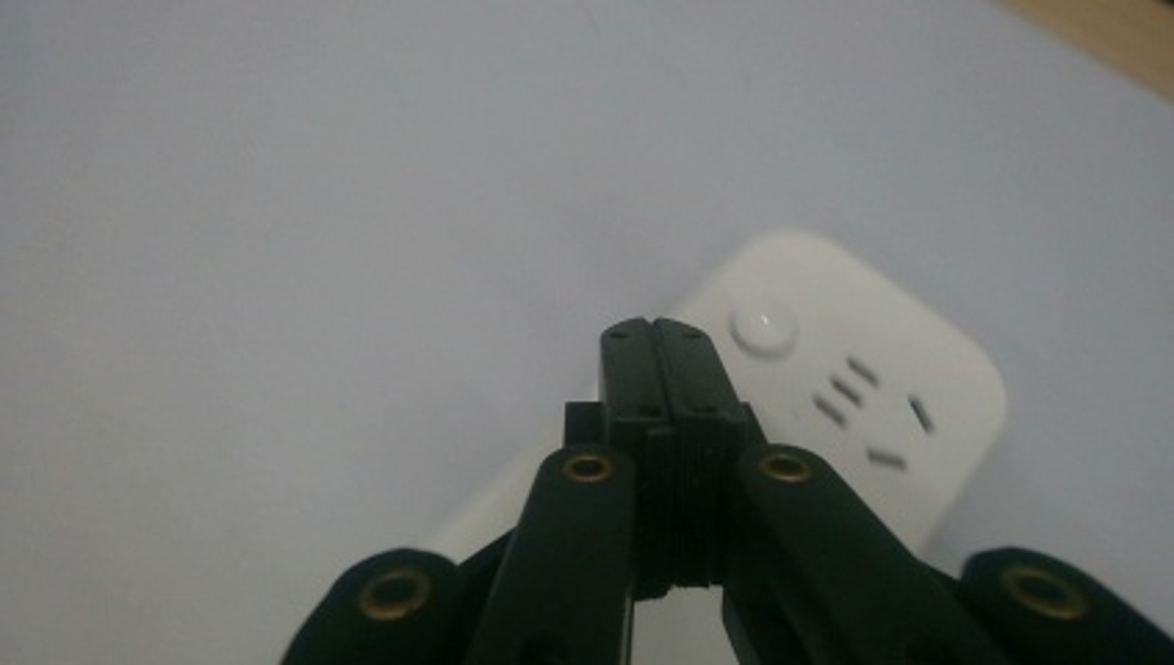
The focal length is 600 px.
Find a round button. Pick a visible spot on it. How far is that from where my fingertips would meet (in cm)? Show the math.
Where the fingertips would meet: pixel (633, 367), depth ≈ 11.2 cm
Round button: pixel (765, 322), depth ≈ 13.3 cm
Forward = object depth - fingertip depth = 13.3 - 11.2 = 2.1 cm
Right of the fingertips ≈ 3.1 cm
Down from the fingertips ≈ -0.9 cm
Total distance = sqrt(forward^2 + right^2 + down^2) = sqrt(2.1^2 + 3.1^2 + (-0.9)^2) = 3.9 cm
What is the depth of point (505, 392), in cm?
16.0
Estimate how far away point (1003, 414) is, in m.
0.125
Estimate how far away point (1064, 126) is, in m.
0.211
